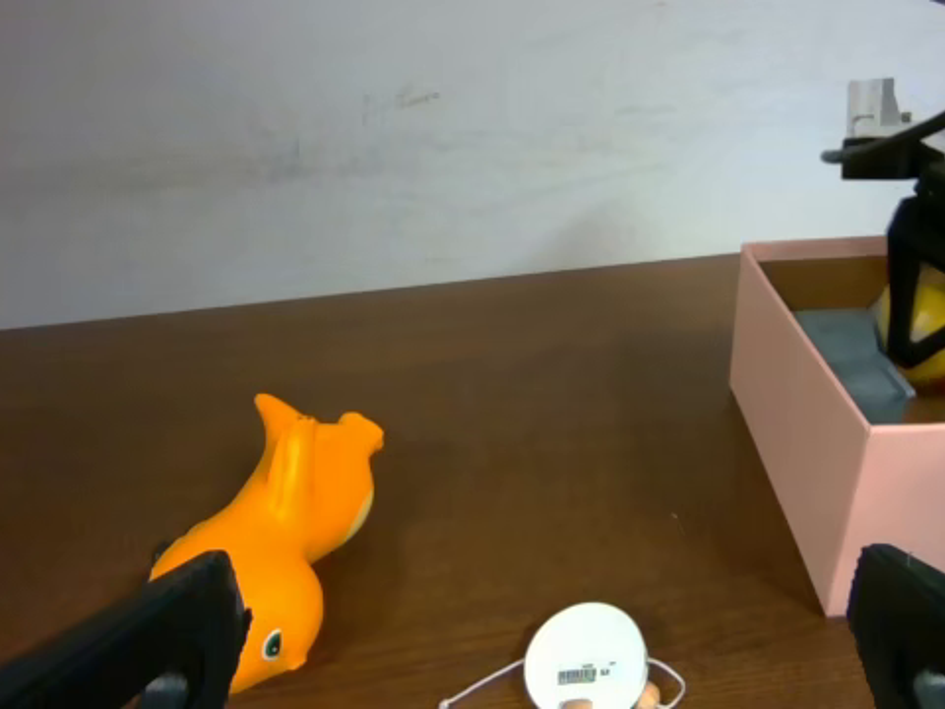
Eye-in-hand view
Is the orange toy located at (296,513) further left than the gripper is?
yes

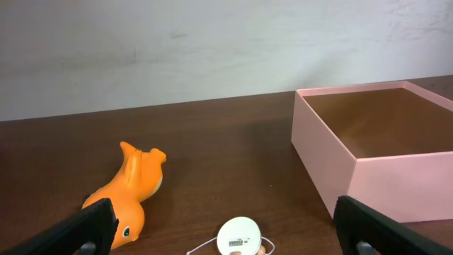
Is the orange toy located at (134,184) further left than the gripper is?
yes

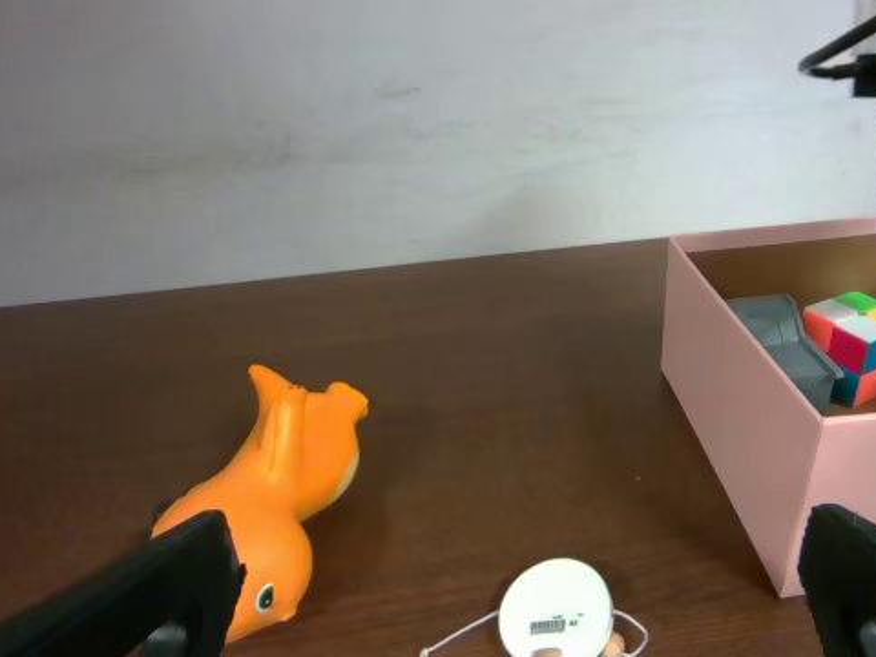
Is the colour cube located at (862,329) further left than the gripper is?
no

